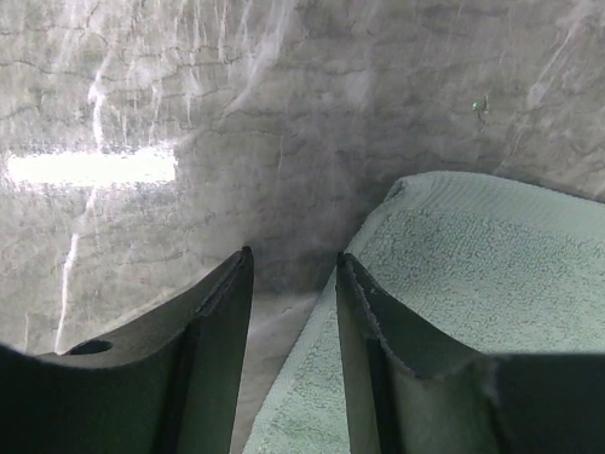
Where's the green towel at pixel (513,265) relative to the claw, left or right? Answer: For the green towel at pixel (513,265), it's right.
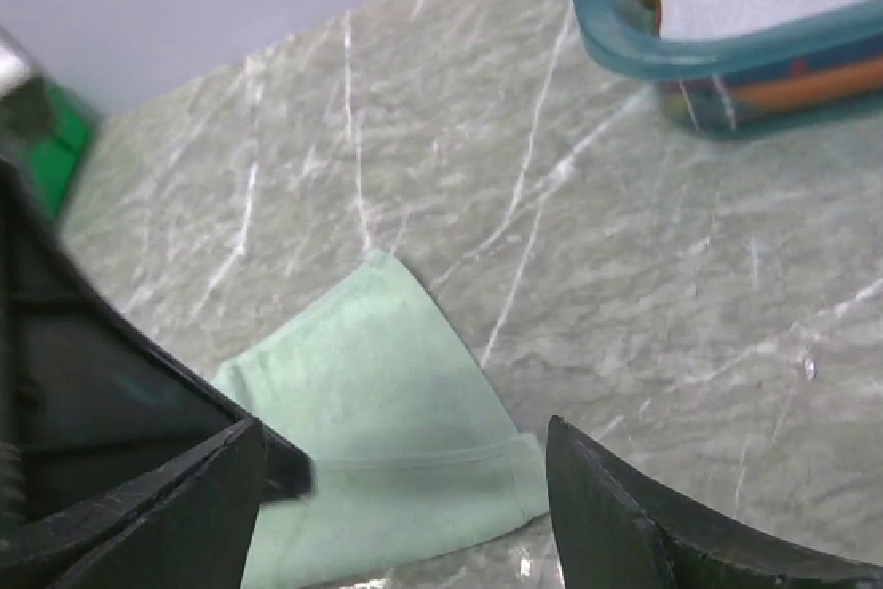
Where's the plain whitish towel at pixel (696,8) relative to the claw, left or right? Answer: For the plain whitish towel at pixel (696,8), it's right.
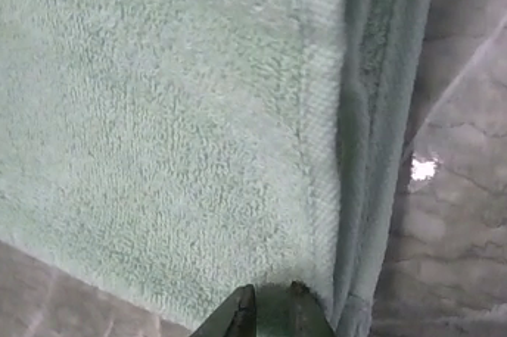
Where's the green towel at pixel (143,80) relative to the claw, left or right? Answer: For the green towel at pixel (143,80), it's left.
